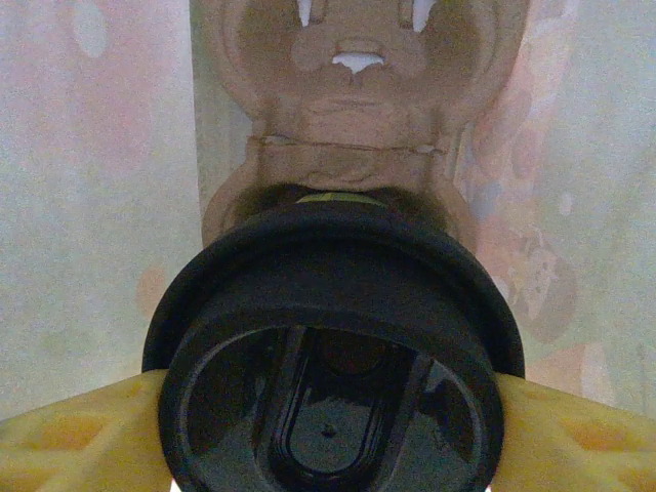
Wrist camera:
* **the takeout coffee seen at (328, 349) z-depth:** 3.4in
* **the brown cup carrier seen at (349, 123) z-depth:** 4.9in
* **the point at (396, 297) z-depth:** 3.0in
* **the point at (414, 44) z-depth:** 5.2in
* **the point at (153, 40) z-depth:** 6.2in
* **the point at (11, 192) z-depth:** 7.2in
